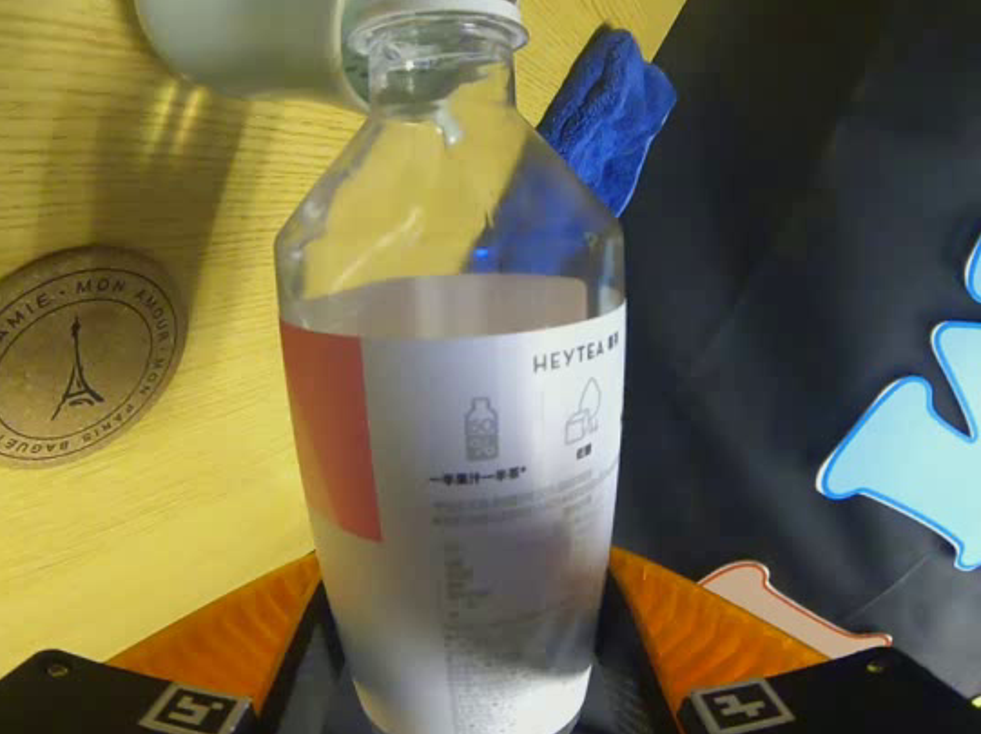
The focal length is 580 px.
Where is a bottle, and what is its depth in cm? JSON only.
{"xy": [446, 251], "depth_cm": 8.1}
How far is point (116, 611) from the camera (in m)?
0.317
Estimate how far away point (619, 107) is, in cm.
39.0
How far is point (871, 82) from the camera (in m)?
0.378
